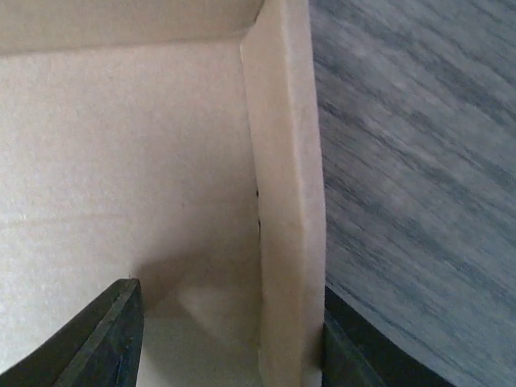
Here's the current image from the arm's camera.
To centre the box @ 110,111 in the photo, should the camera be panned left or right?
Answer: Left.
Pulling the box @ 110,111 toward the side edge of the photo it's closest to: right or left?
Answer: Left.
